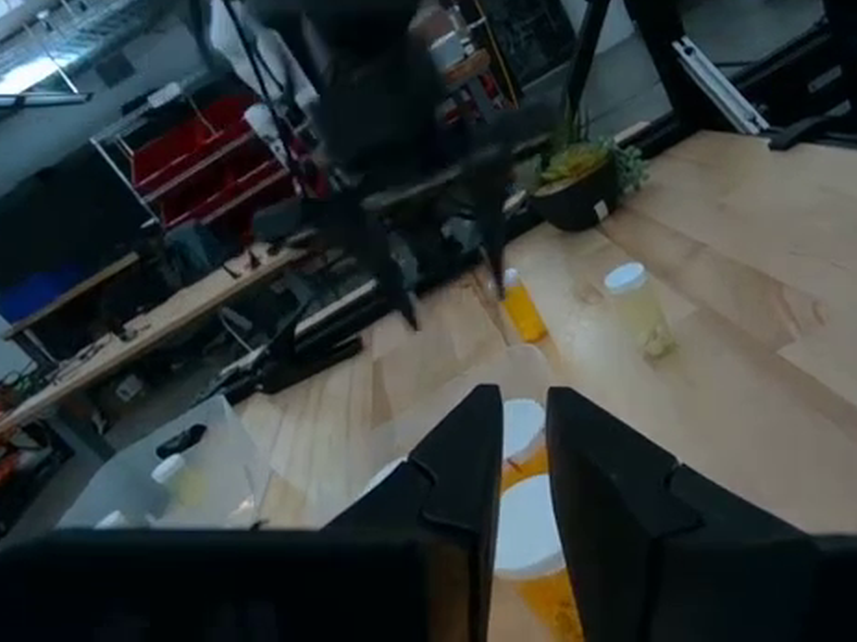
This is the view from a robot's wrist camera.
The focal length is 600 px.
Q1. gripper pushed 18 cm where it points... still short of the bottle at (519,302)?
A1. Yes.

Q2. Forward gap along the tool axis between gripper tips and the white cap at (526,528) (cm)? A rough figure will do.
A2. 9 cm.

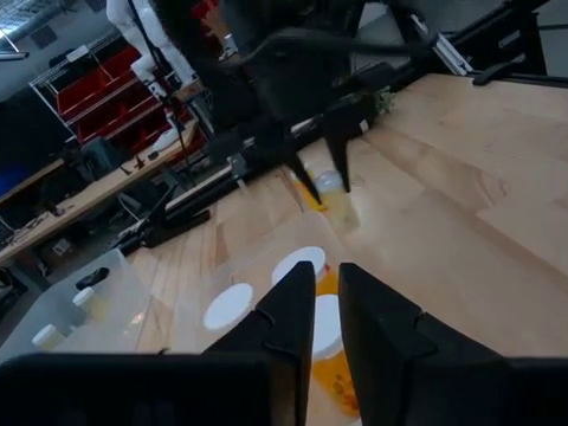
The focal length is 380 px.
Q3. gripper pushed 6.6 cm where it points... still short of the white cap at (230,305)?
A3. Yes.

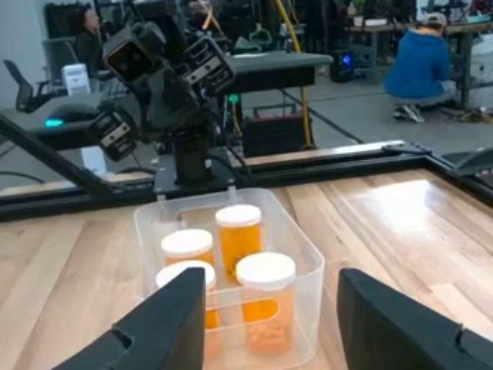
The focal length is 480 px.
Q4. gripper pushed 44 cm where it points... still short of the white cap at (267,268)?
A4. No.

